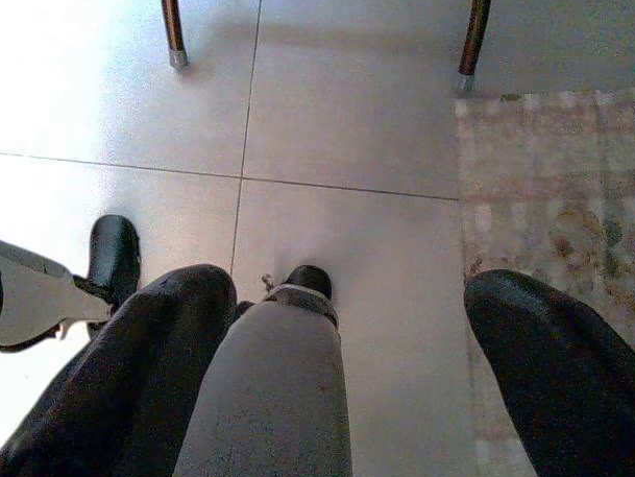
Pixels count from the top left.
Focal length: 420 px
nearest to cam (the spot at 507,249|the spot at 315,438):
The spot at 315,438
the spot at 411,174 observed depth:
608mm
the spot at 168,100 camera depth:
610mm
the spot at 314,194 camera distance:
610mm
